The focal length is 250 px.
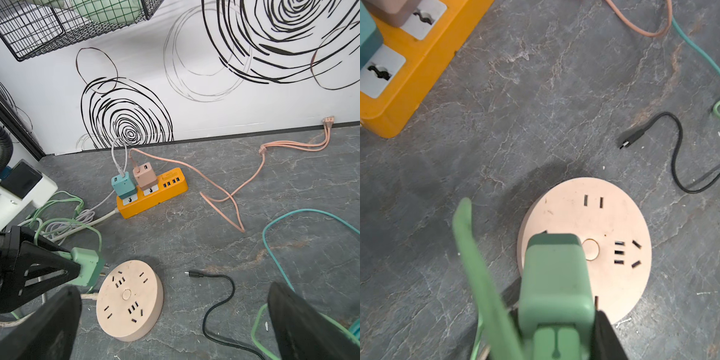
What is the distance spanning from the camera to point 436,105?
0.203 meters

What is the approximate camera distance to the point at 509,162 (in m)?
0.205

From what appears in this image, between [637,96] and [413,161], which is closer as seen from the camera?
[413,161]

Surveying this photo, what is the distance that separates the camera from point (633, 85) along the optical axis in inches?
9.50

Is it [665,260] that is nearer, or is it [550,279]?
[550,279]

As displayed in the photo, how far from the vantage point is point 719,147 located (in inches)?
9.74

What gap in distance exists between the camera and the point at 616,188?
0.186m

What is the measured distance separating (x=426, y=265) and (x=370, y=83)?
11.9 centimetres

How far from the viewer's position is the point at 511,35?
0.742ft

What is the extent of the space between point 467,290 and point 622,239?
0.119 meters

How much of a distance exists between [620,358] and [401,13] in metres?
0.214

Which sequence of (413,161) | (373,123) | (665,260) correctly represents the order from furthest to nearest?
1. (665,260)
2. (413,161)
3. (373,123)

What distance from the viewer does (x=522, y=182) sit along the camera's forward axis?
204 millimetres

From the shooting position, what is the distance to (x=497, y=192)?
0.199m

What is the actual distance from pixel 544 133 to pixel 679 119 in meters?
0.146

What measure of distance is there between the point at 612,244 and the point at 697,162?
13.9cm

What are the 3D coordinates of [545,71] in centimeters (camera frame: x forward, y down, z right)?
(22.6, -9.3, 0.6)

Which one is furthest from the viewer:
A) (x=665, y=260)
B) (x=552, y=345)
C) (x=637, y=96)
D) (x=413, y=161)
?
(x=637, y=96)

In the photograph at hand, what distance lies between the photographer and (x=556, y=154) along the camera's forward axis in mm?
213

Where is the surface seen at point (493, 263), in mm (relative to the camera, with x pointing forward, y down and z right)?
(189, 59, -34)

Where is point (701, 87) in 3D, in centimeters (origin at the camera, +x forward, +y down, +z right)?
(25.7, -9.5, 17.8)

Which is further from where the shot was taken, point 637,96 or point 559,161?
point 637,96

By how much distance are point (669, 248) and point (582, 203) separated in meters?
0.105
